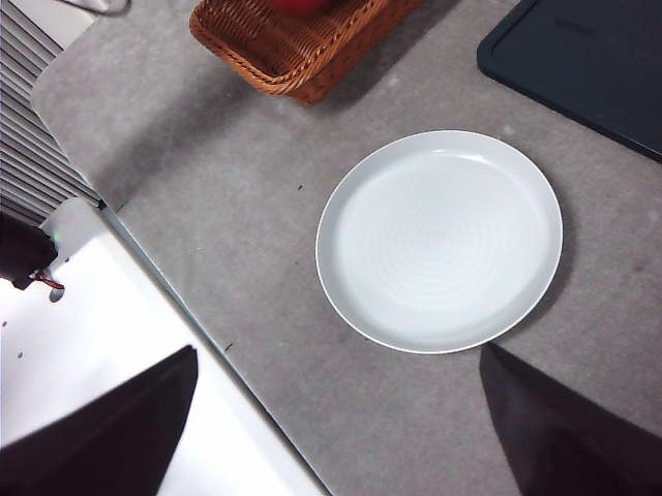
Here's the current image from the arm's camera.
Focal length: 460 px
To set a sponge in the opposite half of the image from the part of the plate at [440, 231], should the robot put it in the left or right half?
Left.

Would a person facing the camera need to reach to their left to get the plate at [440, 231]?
Yes.

